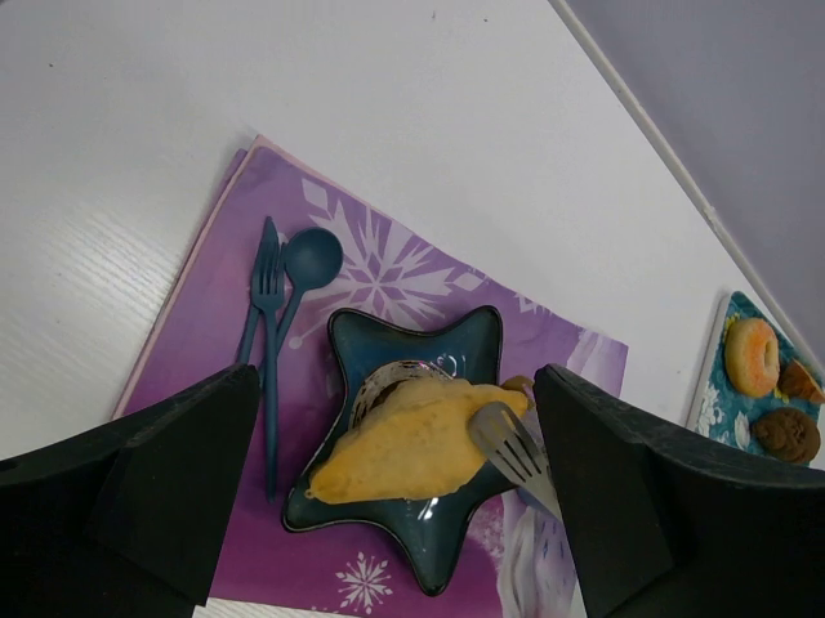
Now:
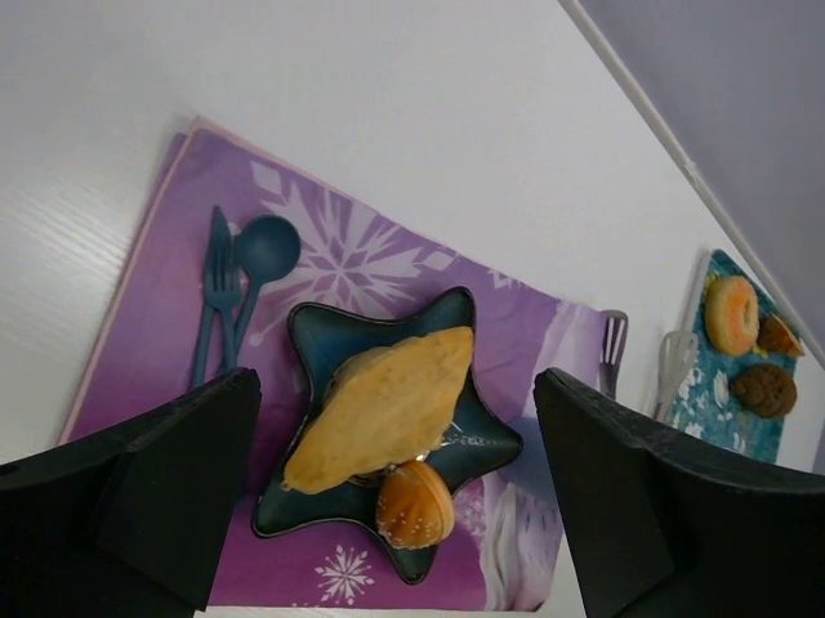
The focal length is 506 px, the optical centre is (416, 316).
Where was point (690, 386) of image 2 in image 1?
[710, 425]
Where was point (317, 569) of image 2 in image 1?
[338, 574]
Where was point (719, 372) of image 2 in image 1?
[740, 414]
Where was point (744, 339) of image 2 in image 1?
[765, 380]
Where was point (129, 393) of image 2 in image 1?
[176, 383]
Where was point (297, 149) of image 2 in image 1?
[343, 171]
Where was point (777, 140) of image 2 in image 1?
[795, 188]
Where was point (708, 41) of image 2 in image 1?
[727, 94]
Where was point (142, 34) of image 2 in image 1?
[216, 63]
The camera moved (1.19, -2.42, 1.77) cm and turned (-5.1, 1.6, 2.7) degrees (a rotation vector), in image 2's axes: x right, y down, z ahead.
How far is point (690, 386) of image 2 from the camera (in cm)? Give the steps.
Same point in image 1: (710, 425)
Lens distortion: small
Corrected for the turn = (710, 425) rotated by (5.1, -1.6, -2.7) degrees = (691, 364)
Shift in y = 364 - 386 = -22 px
Pixels from centre = 364 - 316 = 48 px
Depth = (focal length · move down - pixels from centre · move ahead) / shift = (506 · (-2.42) - 48 · 1.77) / (-22) = (-1224.52 - 84.96) / (-22) = -1309.48 / (-22) = 59.5 cm
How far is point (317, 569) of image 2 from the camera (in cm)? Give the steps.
Same point in image 1: (338, 574)
Lens distortion: small
Corrected for the turn = (338, 574) rotated by (5.1, -1.6, -2.7) degrees = (338, 524)
Shift in y = 524 - 569 = -45 px
Pixels from centre = 524 - 316 = 208 px
Depth = (focal length · move down - pixels from centre · move ahead) / shift = (506 · (-2.42) - 208 · 1.77) / (-45) = (-1224.52 - 368.16) / (-45) = -1592.68 / (-45) = 35.4 cm
